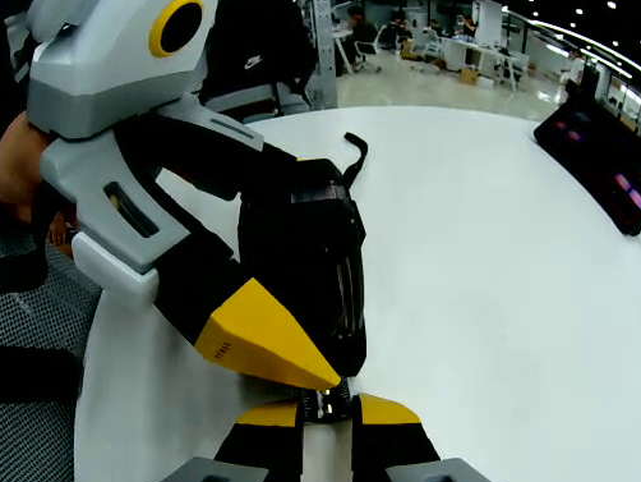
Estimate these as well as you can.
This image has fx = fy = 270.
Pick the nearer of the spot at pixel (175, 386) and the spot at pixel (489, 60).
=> spot at pixel (175, 386)
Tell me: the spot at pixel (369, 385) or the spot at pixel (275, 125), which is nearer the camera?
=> spot at pixel (369, 385)
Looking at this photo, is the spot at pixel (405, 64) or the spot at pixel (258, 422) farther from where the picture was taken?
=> spot at pixel (405, 64)
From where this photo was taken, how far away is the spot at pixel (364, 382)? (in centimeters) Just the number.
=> 12.4
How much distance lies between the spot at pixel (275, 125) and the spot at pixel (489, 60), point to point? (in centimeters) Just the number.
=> 440.0
